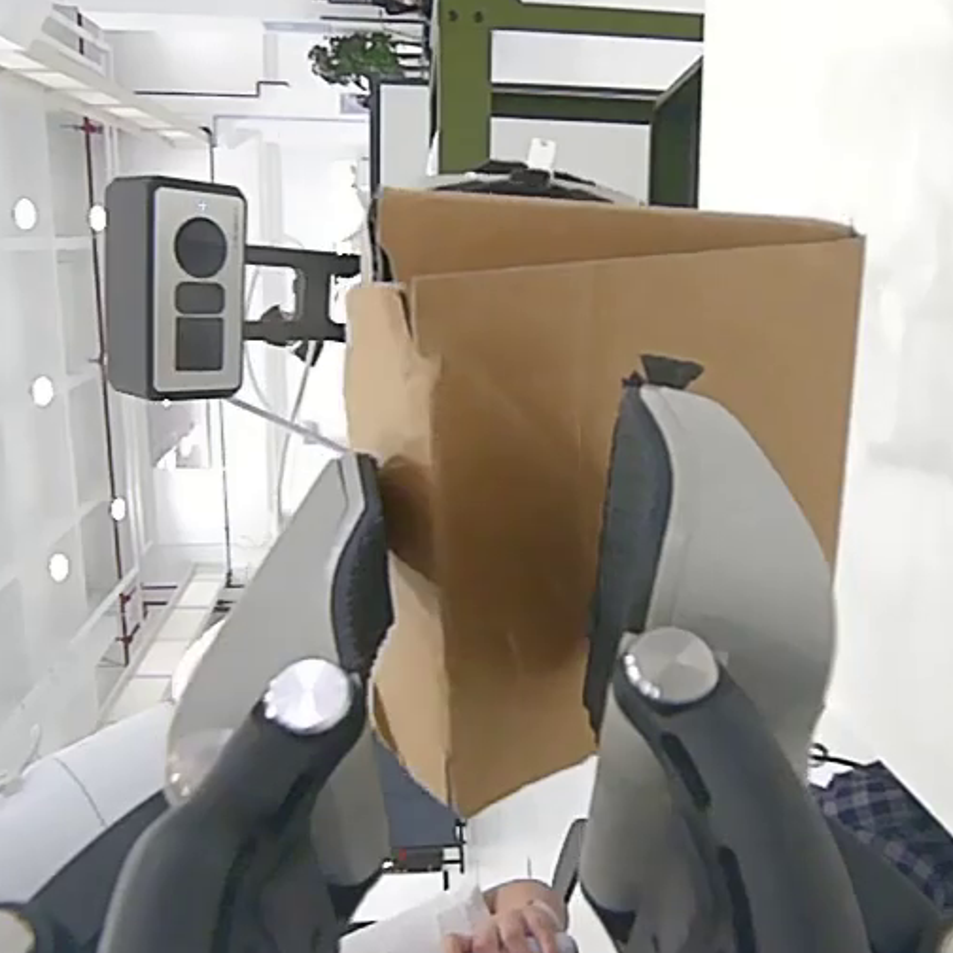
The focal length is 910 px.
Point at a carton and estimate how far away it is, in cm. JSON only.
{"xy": [517, 331], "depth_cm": 12.5}
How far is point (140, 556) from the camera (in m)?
6.765
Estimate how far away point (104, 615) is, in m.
6.669
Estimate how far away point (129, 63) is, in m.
5.960
